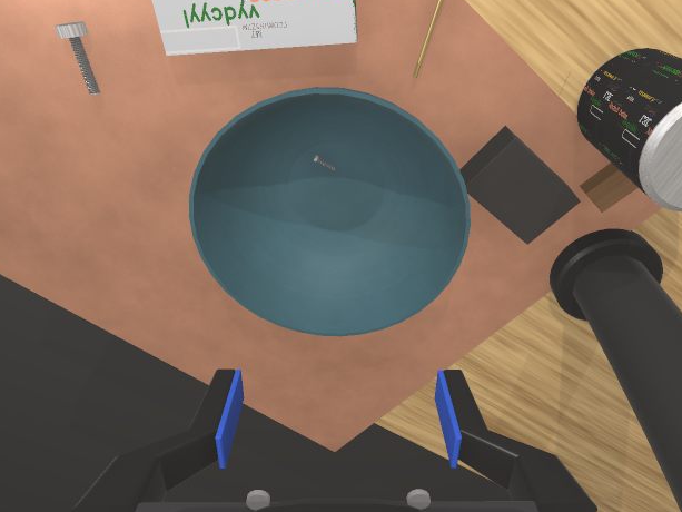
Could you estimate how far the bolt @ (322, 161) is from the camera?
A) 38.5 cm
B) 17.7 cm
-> A
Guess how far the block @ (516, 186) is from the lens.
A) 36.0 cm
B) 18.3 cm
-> A
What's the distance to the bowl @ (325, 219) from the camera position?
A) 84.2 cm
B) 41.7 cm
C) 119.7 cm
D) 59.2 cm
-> B
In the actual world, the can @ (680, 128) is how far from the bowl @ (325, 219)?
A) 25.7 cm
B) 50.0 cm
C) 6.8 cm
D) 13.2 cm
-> A
